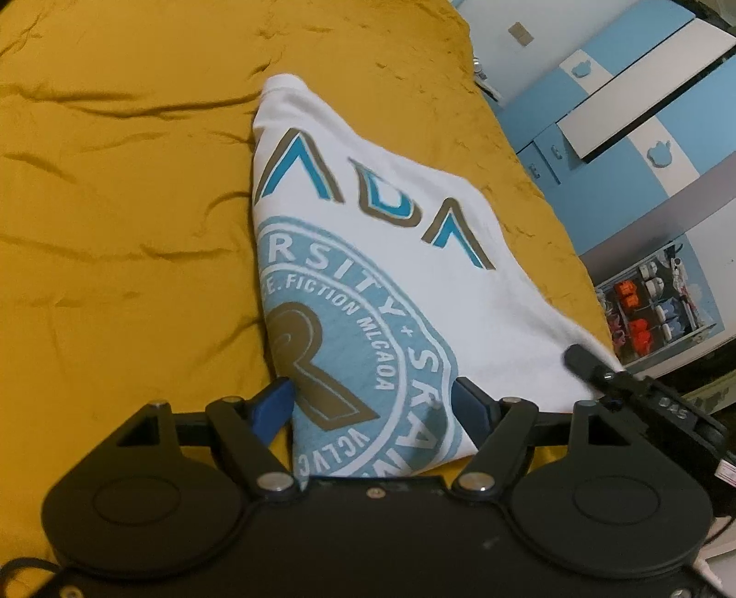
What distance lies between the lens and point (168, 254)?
0.580 ft

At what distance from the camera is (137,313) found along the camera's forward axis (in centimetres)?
15.1

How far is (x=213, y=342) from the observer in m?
0.17

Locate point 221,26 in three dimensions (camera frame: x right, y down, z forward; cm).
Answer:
(-20.5, -36.9, 31.6)

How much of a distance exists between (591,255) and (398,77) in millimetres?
1332

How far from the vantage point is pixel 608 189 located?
4.206 feet

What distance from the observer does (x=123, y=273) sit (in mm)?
154

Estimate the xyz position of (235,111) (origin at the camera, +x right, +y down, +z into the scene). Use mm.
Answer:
(-127, -174, 263)

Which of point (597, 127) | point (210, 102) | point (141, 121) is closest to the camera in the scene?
point (141, 121)

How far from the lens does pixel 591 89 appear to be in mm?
1321

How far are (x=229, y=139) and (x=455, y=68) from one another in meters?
0.98

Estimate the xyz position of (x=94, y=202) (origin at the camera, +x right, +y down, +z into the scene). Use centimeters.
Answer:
(-17.4, -6.2, 15.4)

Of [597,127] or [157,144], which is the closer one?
[157,144]

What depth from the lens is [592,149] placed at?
1.33 meters

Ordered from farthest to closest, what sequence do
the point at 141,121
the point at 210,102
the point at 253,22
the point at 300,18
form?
the point at 300,18 > the point at 253,22 > the point at 210,102 > the point at 141,121

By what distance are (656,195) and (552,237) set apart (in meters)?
1.08

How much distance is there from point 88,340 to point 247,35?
437mm

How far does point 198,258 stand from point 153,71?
22.2cm

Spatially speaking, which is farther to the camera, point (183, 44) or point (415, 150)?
point (415, 150)

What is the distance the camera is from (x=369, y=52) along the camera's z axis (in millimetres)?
545

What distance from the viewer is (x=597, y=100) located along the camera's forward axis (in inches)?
51.08

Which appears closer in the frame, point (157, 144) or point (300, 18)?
point (157, 144)

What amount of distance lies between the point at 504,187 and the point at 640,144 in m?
1.26
